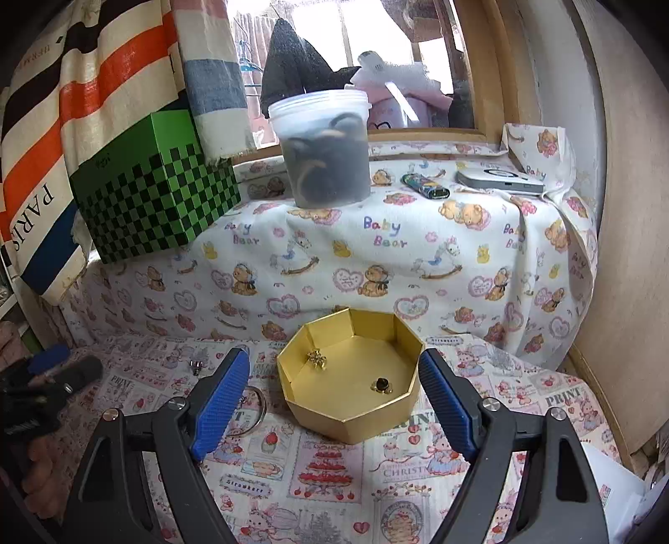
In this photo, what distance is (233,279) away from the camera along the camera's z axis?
0.827ft

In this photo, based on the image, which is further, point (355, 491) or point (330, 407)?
point (330, 407)

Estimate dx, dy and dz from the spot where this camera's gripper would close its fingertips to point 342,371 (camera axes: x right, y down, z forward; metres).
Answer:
(0.006, 0.050, 0.109)

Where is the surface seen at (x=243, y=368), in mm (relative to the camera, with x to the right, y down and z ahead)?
(-40, 38, 103)

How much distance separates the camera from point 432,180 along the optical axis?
0.241 metres

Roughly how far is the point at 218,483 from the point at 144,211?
0.830 feet

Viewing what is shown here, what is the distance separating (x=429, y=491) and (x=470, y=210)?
22.2cm

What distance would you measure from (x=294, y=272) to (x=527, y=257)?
0.225 metres

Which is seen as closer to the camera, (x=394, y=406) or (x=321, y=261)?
(x=394, y=406)

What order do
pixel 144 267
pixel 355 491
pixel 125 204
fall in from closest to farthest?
pixel 355 491, pixel 125 204, pixel 144 267

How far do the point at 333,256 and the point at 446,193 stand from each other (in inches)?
4.70

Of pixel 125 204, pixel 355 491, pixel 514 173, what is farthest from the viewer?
pixel 514 173

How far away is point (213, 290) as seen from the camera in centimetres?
26.5

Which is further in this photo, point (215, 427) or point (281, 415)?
point (281, 415)

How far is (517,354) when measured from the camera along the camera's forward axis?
0.271m

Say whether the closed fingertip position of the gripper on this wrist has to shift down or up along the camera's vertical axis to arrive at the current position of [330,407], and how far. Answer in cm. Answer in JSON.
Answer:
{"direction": "down", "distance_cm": 7.2}

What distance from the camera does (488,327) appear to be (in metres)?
0.255

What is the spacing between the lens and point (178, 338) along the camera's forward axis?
1.018 feet

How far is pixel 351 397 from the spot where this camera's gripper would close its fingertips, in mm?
105

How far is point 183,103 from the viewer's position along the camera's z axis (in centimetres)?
23.5

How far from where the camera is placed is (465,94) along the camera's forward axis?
28.7cm

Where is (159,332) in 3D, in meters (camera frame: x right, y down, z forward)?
(-0.267, 0.077, 0.319)

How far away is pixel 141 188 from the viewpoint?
0.179 metres

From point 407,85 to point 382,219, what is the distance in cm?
26.6

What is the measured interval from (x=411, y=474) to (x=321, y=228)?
20.8cm

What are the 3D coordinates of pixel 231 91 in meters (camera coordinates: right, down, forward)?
(-0.110, -0.202, 0.201)

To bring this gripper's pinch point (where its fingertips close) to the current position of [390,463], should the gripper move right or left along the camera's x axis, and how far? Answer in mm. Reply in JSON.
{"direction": "right", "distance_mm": 40}
